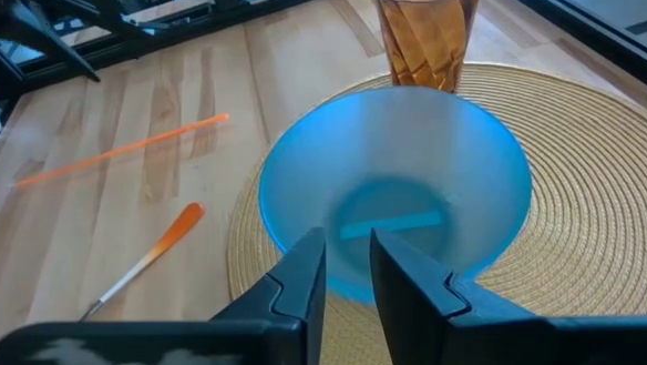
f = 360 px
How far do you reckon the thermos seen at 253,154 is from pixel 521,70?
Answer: I don't see any thermos in this image.
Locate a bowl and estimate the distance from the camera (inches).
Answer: 394,199, 11.9 in
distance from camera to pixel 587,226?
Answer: approximately 10.0 in
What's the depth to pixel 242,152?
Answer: approximately 14.9 in
